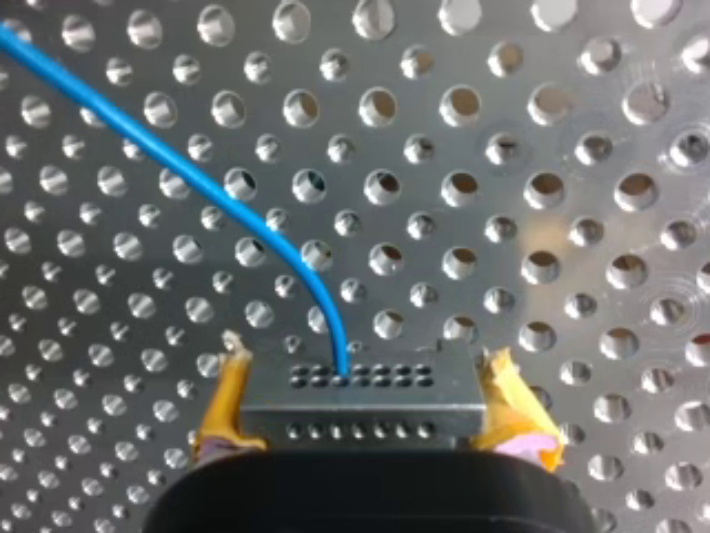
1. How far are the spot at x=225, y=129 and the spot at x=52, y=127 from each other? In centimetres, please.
5.4 cm.
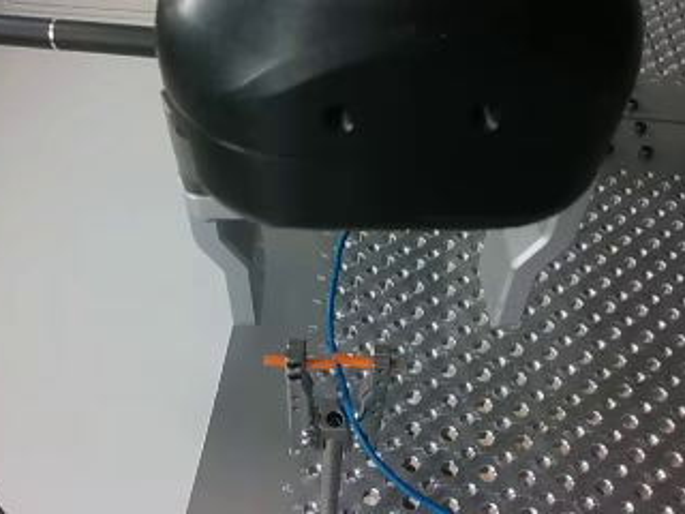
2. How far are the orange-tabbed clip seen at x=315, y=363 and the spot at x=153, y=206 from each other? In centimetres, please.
32.5 cm.
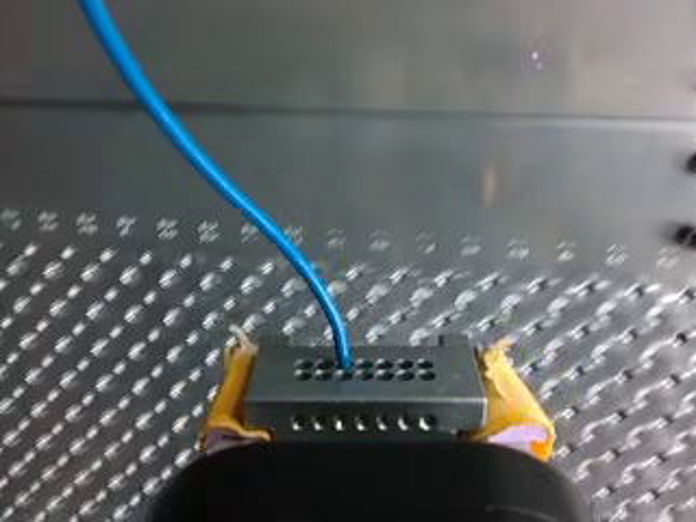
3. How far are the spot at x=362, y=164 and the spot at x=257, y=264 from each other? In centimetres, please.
6.8 cm.
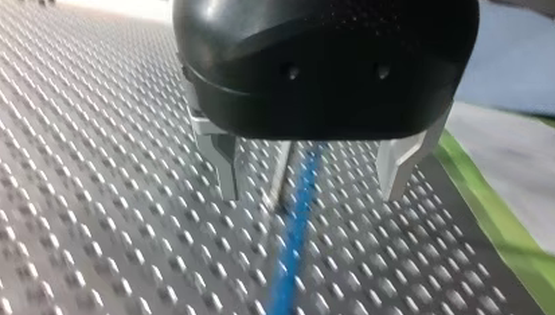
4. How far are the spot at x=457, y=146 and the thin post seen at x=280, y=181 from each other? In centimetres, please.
28.2 cm.
